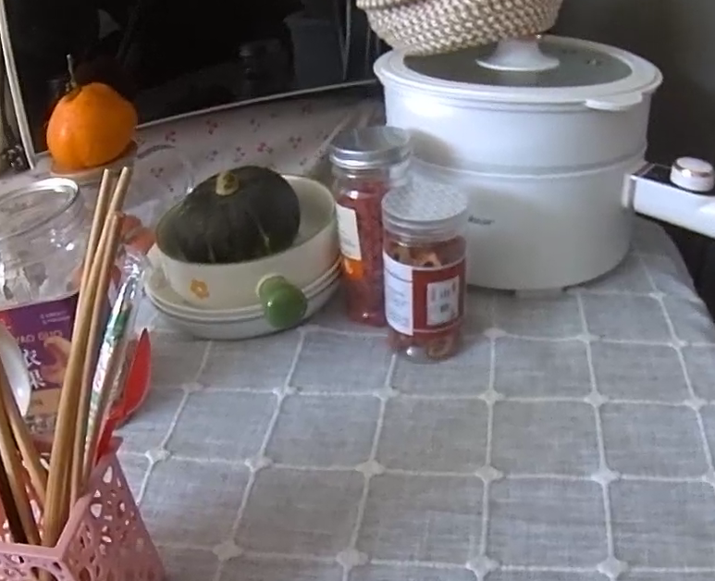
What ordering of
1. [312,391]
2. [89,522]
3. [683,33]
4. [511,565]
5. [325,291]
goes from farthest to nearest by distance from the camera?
[683,33] → [325,291] → [312,391] → [511,565] → [89,522]

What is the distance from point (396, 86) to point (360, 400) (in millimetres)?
241

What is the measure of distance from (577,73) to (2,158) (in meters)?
0.63

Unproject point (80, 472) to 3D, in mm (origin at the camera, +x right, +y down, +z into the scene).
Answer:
(-125, 75, 277)

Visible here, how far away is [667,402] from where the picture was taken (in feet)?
1.42

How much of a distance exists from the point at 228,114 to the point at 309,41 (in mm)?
121

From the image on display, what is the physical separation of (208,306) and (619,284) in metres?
0.35

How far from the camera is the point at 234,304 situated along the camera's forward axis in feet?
1.67

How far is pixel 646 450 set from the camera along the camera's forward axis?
0.40 metres

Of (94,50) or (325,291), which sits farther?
(94,50)

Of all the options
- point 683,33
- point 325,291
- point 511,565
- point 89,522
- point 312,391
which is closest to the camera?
point 89,522

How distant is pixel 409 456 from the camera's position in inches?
16.47

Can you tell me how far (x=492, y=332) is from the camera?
519 millimetres

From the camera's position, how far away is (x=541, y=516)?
365 mm

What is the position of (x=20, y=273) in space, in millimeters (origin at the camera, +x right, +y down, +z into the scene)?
(-215, -19, 397)

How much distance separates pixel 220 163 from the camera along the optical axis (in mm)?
759

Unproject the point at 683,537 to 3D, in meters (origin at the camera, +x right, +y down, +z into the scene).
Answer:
(0.185, 0.137, 0.336)

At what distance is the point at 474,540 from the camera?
13.99 inches

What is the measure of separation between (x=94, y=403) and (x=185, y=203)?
0.29 m

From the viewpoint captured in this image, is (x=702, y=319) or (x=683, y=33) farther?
(x=683, y=33)

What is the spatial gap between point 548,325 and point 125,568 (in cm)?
36.2

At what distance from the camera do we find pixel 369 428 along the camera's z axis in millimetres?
444

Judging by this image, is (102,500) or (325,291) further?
(325,291)
